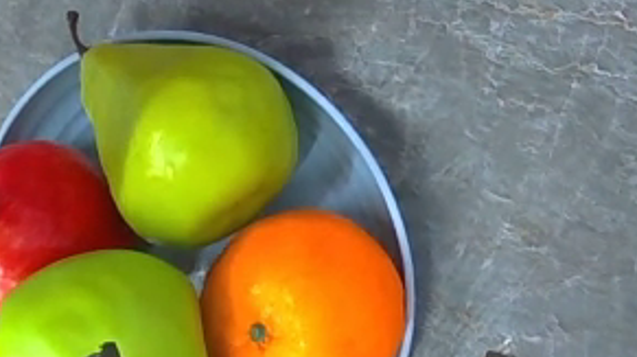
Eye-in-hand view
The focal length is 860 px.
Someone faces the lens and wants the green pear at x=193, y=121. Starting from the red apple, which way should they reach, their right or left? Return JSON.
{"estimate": "left"}

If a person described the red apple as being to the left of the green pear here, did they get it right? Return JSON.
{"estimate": "yes"}

